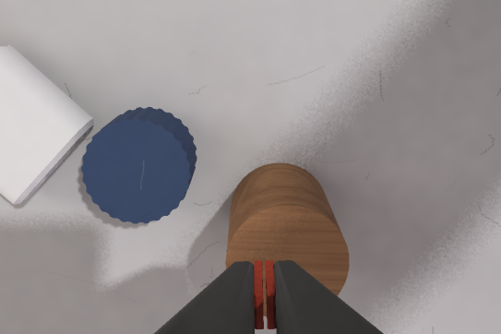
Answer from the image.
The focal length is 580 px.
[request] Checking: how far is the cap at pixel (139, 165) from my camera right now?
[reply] 0.19 meters.
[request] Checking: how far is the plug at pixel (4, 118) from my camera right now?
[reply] 0.19 meters.
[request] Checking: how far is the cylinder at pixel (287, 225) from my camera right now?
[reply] 0.17 meters.
